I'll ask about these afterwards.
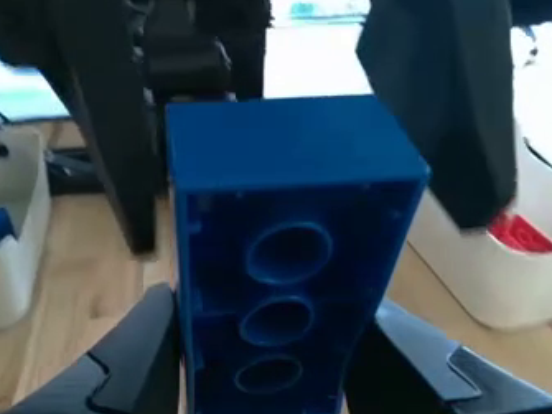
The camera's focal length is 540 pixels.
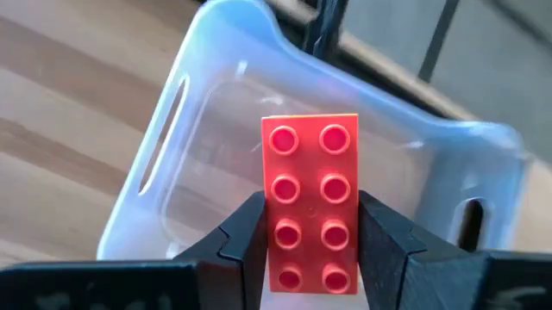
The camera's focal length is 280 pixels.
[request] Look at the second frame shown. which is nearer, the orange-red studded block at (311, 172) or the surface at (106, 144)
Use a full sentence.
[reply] Looking at the orange-red studded block at (311, 172) and the surface at (106, 144), what sits nearer the lens is the orange-red studded block at (311, 172).
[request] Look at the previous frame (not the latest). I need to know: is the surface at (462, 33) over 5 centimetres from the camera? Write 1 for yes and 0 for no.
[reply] 1
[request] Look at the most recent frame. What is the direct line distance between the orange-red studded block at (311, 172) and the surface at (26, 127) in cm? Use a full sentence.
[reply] The Euclidean distance from the orange-red studded block at (311, 172) to the surface at (26, 127) measures 17.9 centimetres.
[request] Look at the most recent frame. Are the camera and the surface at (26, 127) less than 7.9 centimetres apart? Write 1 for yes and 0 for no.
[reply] 0
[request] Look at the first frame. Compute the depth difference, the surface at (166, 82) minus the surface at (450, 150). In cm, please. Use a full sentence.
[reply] The depth offset of the surface at (166, 82) relative to the surface at (450, 150) is 39.1 centimetres.
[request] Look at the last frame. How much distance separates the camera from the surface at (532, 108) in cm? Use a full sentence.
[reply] Relative to the camera, the surface at (532, 108) sits at a depth of 107.0 centimetres.
